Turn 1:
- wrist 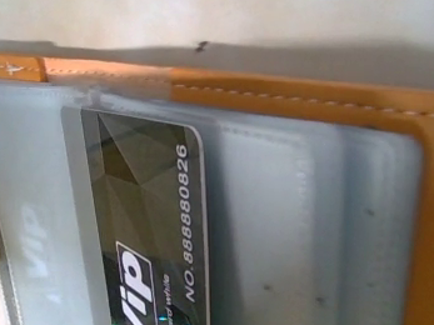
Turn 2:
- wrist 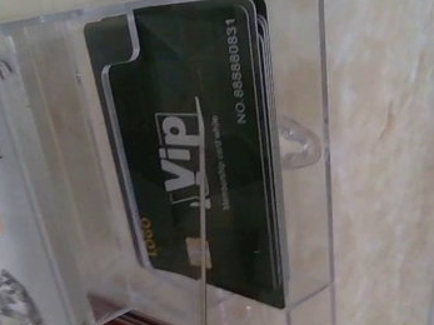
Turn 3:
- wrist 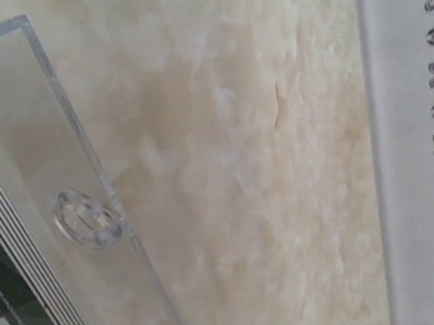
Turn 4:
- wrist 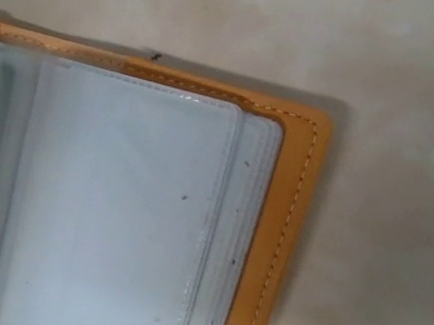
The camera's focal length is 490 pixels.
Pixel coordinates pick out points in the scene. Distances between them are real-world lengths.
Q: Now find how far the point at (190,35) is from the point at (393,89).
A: 0.055 meters
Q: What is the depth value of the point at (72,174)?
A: 0.135 meters
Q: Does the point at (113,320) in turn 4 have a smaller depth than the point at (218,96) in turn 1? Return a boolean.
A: false
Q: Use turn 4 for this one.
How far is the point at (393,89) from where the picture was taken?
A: 0.125 meters
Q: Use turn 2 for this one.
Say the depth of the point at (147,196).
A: 0.160 meters
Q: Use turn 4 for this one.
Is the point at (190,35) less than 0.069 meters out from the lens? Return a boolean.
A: false
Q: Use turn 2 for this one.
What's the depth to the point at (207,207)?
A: 0.150 meters
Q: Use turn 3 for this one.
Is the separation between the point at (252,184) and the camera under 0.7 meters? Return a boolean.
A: true
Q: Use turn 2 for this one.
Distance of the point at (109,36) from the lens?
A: 0.136 meters
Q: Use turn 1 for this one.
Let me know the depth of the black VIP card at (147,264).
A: 0.096 meters
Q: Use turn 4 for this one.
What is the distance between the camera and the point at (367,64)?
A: 0.126 meters
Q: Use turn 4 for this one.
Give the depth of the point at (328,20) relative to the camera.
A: 0.128 meters
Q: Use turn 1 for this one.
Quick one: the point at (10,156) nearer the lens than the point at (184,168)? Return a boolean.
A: false
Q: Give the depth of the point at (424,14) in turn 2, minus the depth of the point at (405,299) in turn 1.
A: 0.279 meters
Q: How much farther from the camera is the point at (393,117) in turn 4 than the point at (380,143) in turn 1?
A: 0.053 meters
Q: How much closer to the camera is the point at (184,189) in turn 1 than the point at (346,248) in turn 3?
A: 0.312 meters
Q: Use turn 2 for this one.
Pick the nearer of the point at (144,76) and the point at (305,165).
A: the point at (144,76)
